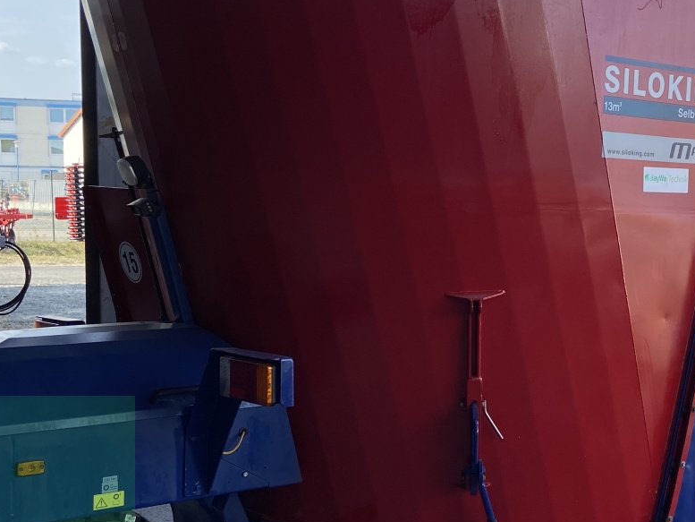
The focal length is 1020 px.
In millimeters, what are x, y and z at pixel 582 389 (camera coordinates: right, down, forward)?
(866, 471, 3696)

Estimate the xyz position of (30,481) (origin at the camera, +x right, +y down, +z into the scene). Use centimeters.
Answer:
(-98, 69, 331)

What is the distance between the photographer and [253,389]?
3.34m

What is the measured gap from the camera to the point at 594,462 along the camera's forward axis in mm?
3738

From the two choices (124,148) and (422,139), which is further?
(124,148)

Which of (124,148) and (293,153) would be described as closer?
(293,153)

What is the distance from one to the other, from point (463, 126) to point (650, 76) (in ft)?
2.56

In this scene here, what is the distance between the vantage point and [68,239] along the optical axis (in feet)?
101

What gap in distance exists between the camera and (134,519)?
3.62 metres

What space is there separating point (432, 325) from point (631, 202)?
87 centimetres

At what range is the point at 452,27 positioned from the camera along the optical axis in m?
3.39

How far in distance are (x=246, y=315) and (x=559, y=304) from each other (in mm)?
1132

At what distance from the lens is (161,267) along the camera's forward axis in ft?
13.3

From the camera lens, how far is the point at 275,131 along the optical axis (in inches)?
138

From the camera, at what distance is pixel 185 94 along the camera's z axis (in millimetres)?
3656

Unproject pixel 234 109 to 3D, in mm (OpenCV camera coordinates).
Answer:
(-379, -515, 3555)

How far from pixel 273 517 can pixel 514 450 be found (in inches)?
36.9

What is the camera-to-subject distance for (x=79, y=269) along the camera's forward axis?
2229 centimetres

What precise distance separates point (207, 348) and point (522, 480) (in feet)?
4.11

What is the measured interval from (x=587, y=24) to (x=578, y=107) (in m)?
0.29
